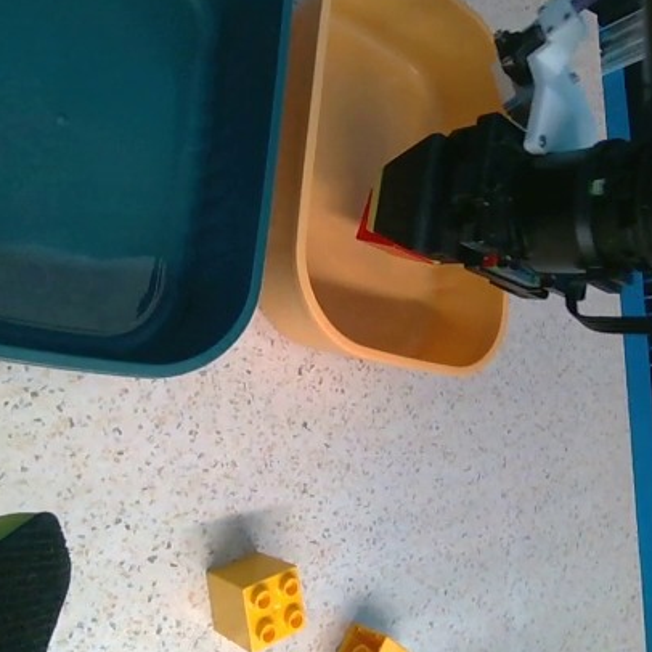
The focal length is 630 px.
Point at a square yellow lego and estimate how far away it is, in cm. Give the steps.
Position in the image: (256, 599)
Edges: (251, 556), (263, 649)
Size in the image = √((263 − 251)² + (649 − 556)²) = 94 px
Actual size ≈ 4.6 cm
Depth = focal length × actual size ÷ size in the image = 630 × 4.6 ÷ 94 = 30.8 cm
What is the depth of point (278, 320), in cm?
34.3
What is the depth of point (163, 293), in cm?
31.7
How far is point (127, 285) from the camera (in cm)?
30.8
